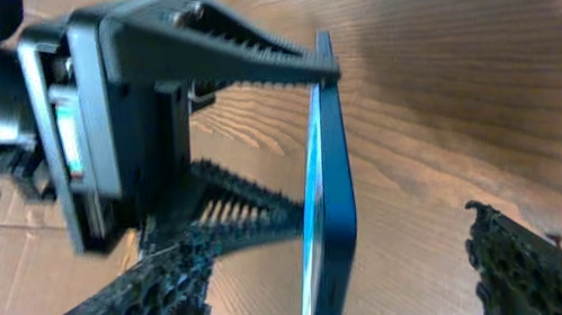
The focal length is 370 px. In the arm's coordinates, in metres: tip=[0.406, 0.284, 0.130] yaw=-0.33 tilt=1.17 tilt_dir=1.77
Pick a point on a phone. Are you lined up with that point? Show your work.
Phone: pixel (330, 186)
Spot straight below the gripper: (547, 278)
Error right in the picture ≈ 0.016 m (measured in the arm's xy plane; from this camera angle, the point appears left of the landing spot)
Error up in the picture ≈ 0.011 m
Picture right, in the arm's axes = (cos(yaw), sin(yaw)) = (cos(-0.33), sin(-0.33)) = (0.946, -0.324)
Picture up, in the arm's axes = (-sin(yaw), cos(yaw)) = (0.324, 0.946)
Move = error right * picture right + error up * picture up = 0.016 * (0.946, -0.324) + 0.011 * (0.324, 0.946) = (0.019, 0.005) m
Goal = tip + move = (0.406, 0.284) + (0.019, 0.005) = (0.425, 0.289) m
Length of the move = sqrt(0.019^2 + 0.005^2) = 0.01965 m
Lined up (within 0.02 m)? 0.01965 < 0.02, so yes
